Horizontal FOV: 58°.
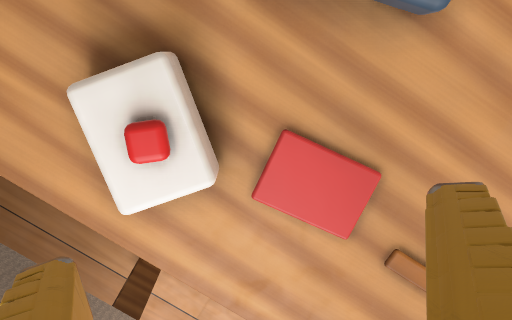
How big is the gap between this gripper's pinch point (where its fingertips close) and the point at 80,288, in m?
0.060

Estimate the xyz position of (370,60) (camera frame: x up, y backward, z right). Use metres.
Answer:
(0.090, -0.421, 0.104)

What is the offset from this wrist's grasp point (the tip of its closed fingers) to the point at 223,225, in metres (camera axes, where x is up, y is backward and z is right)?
(-0.030, -0.291, -0.032)

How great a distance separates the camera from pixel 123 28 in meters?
0.414

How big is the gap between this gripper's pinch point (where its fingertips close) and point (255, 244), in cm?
30.0

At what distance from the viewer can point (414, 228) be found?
45.7cm

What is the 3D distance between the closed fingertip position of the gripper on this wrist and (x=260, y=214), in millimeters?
290

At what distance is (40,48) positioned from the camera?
41.8 centimetres

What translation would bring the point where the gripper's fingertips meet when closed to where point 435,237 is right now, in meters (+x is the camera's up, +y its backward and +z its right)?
(0.014, 0.042, 0.048)

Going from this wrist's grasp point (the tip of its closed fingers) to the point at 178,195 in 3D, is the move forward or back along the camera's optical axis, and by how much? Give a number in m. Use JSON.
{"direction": "forward", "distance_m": 0.229}

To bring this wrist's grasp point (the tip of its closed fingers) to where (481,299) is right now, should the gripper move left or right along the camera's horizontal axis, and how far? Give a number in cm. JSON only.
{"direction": "right", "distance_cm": 4.4}

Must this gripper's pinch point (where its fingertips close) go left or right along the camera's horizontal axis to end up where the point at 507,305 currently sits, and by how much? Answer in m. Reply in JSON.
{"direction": "right", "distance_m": 0.047}

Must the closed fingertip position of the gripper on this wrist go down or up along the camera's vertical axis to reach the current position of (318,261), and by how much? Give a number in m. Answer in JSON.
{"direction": "down", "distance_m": 0.068}

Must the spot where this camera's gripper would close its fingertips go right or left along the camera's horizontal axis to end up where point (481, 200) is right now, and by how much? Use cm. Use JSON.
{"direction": "right", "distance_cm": 6.6}

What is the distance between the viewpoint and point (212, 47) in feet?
1.371

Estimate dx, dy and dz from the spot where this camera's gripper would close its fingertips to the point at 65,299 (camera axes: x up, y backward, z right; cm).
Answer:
(-0.5, 3.3, -5.4)

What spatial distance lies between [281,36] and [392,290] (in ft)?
0.908

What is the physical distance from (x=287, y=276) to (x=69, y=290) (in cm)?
35.2

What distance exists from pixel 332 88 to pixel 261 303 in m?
0.228

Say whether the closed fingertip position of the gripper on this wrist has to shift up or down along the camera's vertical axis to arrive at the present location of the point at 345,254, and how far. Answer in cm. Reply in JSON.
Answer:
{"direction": "down", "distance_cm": 6.0}
